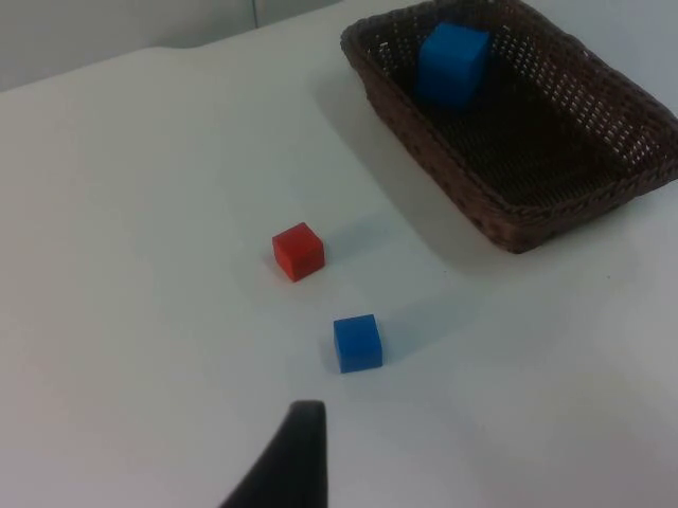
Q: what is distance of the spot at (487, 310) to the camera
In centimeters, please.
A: 48.2
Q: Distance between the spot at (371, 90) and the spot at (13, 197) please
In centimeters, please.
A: 32.6
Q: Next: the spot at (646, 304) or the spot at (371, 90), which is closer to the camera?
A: spot at (646, 304)
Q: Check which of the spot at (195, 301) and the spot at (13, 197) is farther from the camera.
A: spot at (13, 197)
